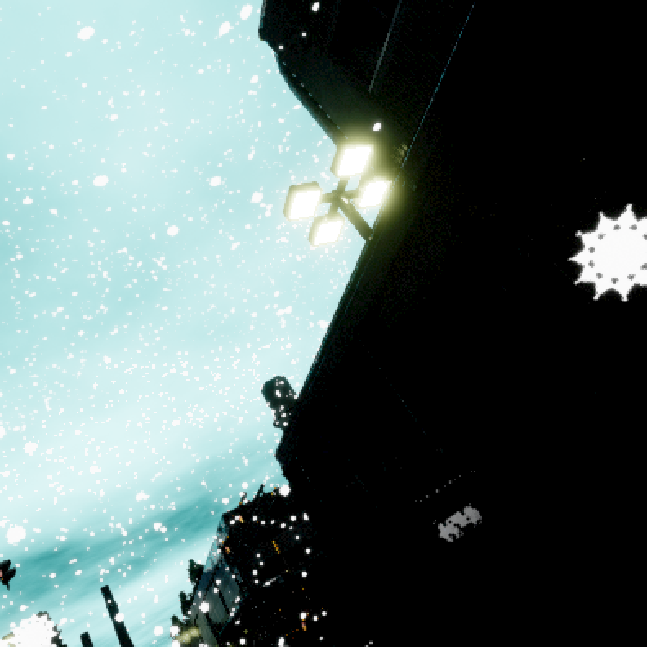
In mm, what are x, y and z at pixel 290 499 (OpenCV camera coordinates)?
(-2007, 10648, 30370)

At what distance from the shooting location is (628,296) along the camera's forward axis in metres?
5.50

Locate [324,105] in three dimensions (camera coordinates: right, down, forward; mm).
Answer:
(23, -4703, 12281)

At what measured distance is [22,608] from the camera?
1307 centimetres

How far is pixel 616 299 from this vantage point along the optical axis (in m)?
5.60

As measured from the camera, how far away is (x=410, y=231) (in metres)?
3.68

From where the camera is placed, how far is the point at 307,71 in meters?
12.5

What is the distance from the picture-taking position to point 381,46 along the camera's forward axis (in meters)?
10.9

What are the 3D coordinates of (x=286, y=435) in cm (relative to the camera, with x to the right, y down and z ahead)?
(-44, 137, 618)

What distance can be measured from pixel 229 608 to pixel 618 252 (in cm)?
4035

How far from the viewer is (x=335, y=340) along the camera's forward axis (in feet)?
15.6

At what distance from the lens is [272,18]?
13.2m

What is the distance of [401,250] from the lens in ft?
12.5
